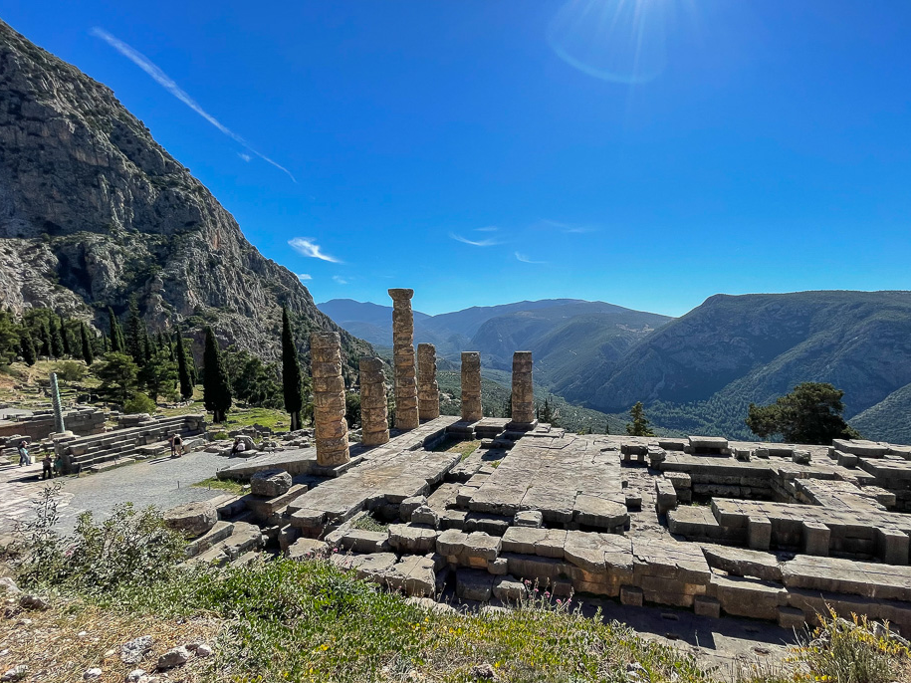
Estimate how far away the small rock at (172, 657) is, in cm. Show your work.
Edges: (156, 666), (189, 652)
Real size ≈ 32.6 cm
Apparent size = √((189 − 156)² + (666 − 652)²) = 36 px
Focal length ≈ 420 px
Depth = focal length × real size ÷ apparent size = 420 × 32.6 ÷ 36 = 380.3 cm
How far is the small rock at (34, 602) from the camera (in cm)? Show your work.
Edges: (19, 600), (49, 605)
Real size ≈ 31.6 cm
Apparent size = √((49 − 19)² + (605 − 600)²) = 30 px
Depth = focal length × real size ÷ apparent size = 420 × 31.6 ÷ 30 = 442.4 cm
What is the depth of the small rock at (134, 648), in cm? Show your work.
Edges: (120, 658), (153, 643)
Real size ≈ 32.5 cm
Apparent size = √((153 − 120)² + (658 − 643)²) = 36 px
Depth = focal length × real size ÷ apparent size = 420 × 32.5 ÷ 36 = 379.2 cm
